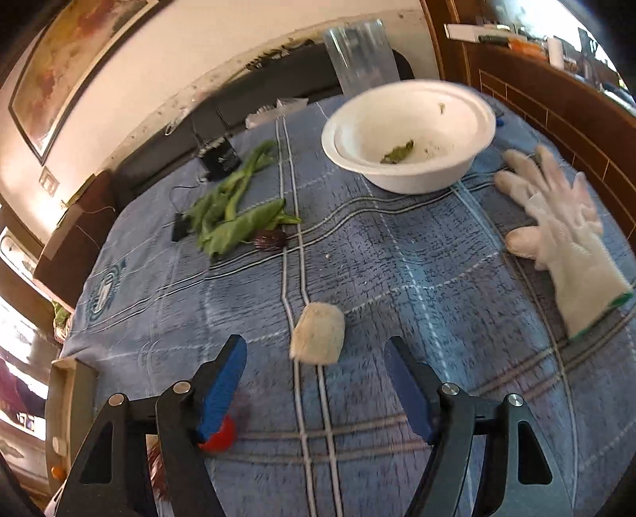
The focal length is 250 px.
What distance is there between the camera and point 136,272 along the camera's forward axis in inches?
11.63

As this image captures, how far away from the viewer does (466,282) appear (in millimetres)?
126

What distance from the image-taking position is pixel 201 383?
7.5 cm

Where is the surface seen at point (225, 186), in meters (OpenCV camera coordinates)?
(-0.113, -0.112, 0.284)

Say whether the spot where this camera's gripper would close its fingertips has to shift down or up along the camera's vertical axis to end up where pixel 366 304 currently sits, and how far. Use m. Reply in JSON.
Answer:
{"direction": "up", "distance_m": 0.019}

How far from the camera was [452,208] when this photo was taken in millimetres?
158

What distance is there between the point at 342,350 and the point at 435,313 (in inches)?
2.25

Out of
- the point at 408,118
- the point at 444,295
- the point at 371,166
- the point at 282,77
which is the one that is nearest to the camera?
the point at 444,295

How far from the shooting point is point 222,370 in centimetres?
8.4

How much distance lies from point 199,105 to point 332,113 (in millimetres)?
1019

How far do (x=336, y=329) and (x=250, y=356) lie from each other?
0.221 ft

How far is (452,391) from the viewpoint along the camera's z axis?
0.205 ft

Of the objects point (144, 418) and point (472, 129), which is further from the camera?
point (472, 129)

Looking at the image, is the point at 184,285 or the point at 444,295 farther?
the point at 184,285

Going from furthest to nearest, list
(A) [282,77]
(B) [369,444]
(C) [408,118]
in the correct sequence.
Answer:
(A) [282,77] > (C) [408,118] > (B) [369,444]

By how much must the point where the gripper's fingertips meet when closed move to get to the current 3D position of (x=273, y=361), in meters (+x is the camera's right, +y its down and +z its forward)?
(-0.027, 0.019, 0.019)

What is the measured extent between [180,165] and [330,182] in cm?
125.8

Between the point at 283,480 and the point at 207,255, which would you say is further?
the point at 207,255

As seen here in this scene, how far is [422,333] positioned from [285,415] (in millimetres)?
91

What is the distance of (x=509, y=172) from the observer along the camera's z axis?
6.06 inches

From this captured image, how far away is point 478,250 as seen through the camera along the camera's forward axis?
0.435ft

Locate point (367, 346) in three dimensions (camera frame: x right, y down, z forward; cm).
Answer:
(3.0, 4.1, 13.1)

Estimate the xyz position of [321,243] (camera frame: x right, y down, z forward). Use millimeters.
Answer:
(6, -24, 185)

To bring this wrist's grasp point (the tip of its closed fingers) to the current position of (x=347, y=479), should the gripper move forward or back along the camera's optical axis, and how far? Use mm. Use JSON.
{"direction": "back", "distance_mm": 35}

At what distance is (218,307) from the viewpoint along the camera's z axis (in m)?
0.189

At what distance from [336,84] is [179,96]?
0.918 meters

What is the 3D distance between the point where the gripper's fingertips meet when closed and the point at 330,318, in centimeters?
1.5
